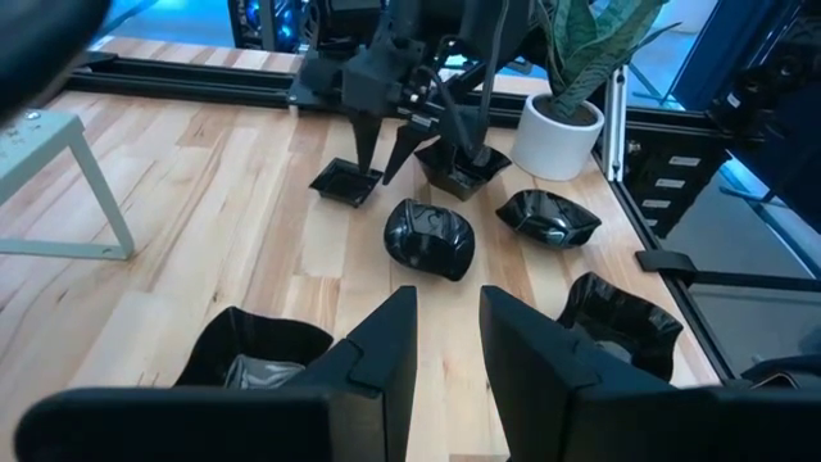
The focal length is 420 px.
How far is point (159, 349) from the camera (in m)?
0.310
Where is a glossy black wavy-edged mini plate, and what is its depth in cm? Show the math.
Position in the image: (543, 216)
Edges: (509, 199), (589, 237)
Apparent span = √((589 - 509)² + (237 - 199)²) = 89 px
Real span ≈ 9.0 cm
Depth = focal length · real span / apparent span = 420 · 9.0 / 89 = 42.5 cm
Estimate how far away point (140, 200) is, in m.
0.422
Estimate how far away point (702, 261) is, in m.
1.737
